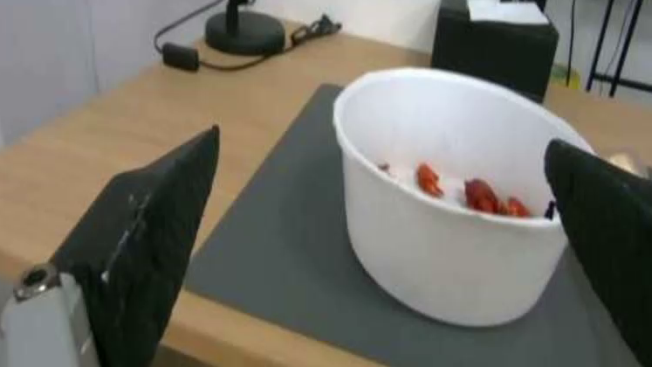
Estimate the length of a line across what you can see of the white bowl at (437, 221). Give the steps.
True size ≈ 22.0 cm
Endpoints: (414, 308), (476, 79)
Apparent size = √((476 - 414)² + (308 - 79)²) = 237 px
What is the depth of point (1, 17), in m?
0.779
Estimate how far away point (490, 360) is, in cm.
32.2
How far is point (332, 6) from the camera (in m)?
0.951
